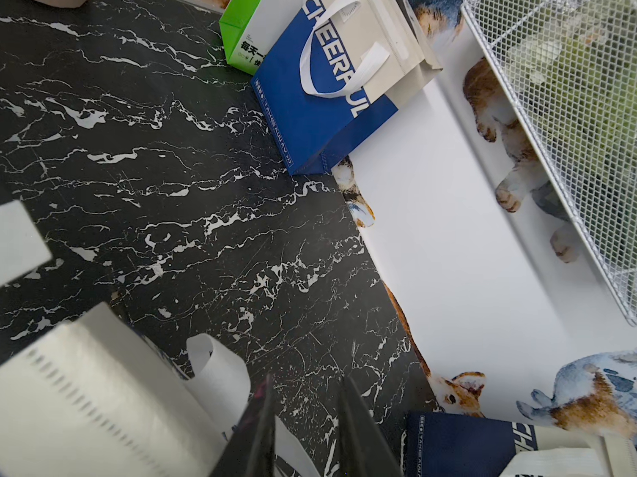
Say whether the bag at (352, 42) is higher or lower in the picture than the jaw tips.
In the picture, the bag at (352, 42) appears higher than the jaw tips.

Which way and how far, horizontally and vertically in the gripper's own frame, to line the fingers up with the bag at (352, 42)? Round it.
To center the bag at (352, 42) on the tool axis, the gripper moves 6 cm right and 13 cm up.

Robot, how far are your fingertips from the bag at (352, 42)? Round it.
That's about 45 cm.

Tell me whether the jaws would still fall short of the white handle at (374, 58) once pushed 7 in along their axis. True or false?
True

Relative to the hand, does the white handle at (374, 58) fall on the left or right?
right

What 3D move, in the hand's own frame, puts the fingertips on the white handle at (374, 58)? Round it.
It's 9 cm right, 11 cm up and 38 cm forward in the gripper's frame.

